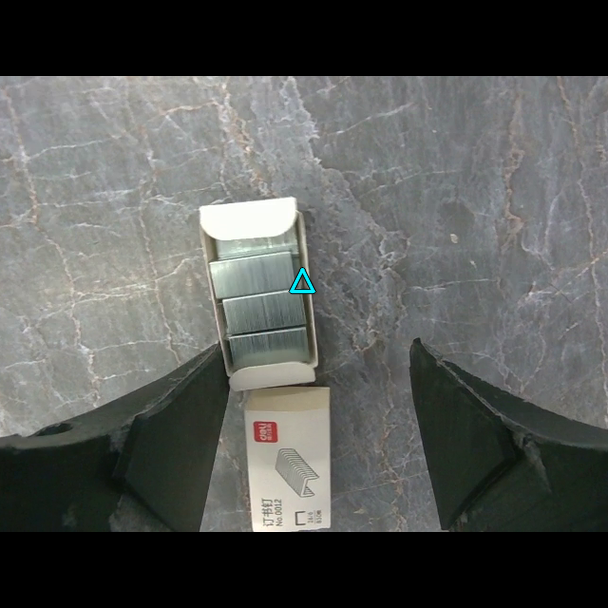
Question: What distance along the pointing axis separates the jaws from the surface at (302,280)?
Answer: 0.9 centimeters.

